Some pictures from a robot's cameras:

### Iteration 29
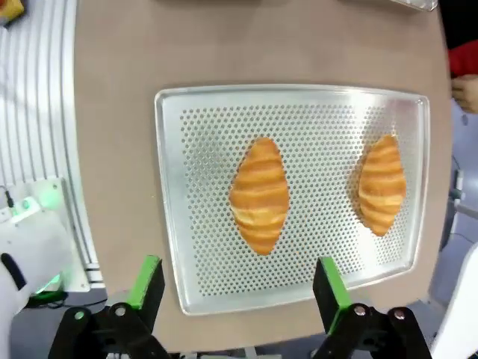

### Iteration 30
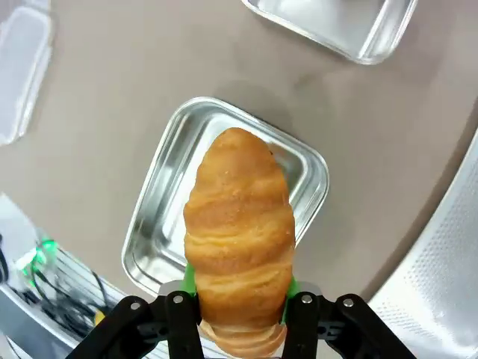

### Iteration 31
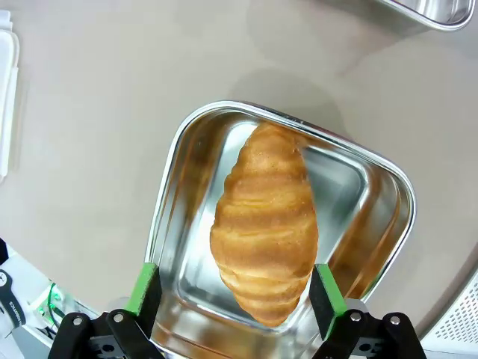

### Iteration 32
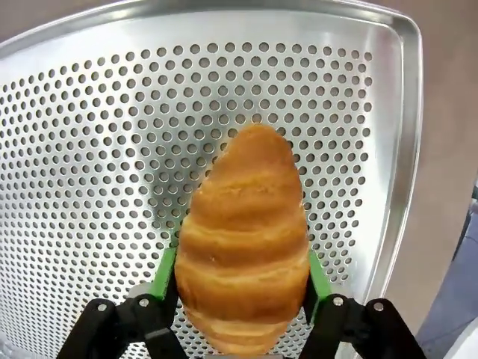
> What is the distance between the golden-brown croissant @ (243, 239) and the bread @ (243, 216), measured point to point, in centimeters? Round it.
roughly 1 cm
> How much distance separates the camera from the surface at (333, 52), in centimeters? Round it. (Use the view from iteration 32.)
roughly 12 cm
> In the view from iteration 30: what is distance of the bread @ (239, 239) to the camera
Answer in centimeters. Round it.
roughly 10 cm
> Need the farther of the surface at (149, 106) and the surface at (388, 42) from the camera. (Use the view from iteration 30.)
the surface at (149, 106)
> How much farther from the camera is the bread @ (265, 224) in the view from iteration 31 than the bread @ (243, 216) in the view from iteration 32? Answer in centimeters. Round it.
4 cm
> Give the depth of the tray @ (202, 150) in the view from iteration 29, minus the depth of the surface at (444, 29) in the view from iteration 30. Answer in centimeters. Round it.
15 cm
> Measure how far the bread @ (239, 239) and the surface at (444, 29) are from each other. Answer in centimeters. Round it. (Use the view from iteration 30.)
roughly 28 cm
